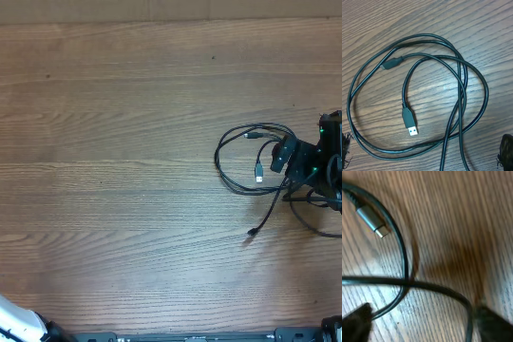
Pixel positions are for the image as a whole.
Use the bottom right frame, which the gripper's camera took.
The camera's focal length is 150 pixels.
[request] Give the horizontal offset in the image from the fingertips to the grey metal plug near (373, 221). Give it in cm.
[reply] About 4.0 cm left.
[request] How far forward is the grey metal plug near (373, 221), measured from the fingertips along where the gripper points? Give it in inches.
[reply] Still 1.9 in.
